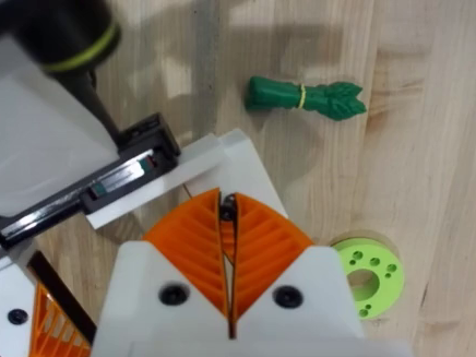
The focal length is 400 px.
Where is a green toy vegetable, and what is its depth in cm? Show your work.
Location: (328, 98)
Opposite edges: (247, 95), (363, 102)
Span in pixels = √((363 - 247)² + (102 - 95)²) = 116 px
True span ≈ 10.0 cm
Depth = focal length × true span / span in pixels = 400 × 10.0 / 116 = 34.5 cm
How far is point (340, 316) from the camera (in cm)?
11.8
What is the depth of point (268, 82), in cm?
33.8
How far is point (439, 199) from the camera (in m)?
0.392
